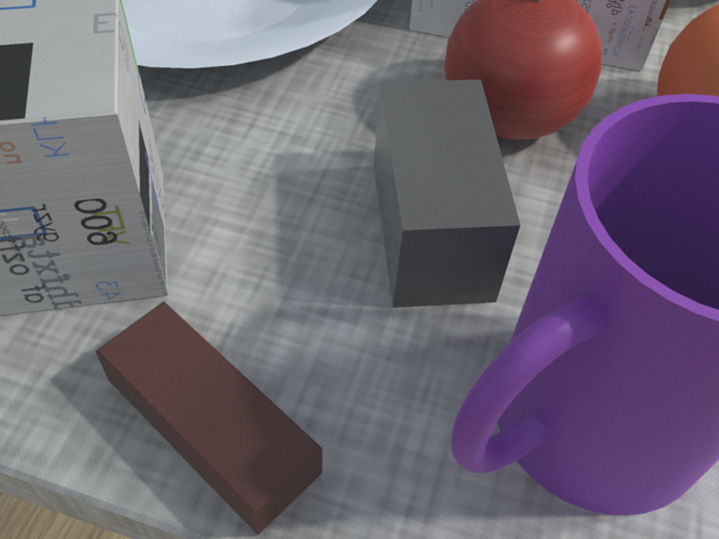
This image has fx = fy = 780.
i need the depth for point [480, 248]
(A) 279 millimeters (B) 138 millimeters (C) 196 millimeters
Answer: (A) 279 millimeters
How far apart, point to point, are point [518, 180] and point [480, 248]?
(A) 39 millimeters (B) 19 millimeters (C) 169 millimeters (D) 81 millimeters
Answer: (D) 81 millimeters
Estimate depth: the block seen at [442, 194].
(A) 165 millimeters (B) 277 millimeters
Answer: (B) 277 millimeters
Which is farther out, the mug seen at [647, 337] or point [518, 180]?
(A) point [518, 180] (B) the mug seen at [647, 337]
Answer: (A) point [518, 180]
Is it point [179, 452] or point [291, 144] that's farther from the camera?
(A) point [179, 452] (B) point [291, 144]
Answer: (B) point [291, 144]
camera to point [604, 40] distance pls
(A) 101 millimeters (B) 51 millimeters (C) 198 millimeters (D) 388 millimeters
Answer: (D) 388 millimeters
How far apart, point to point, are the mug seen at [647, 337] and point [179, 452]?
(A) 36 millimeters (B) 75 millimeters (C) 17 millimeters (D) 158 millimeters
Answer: (D) 158 millimeters
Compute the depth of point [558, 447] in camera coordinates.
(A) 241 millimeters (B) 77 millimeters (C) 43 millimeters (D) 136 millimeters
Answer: (A) 241 millimeters
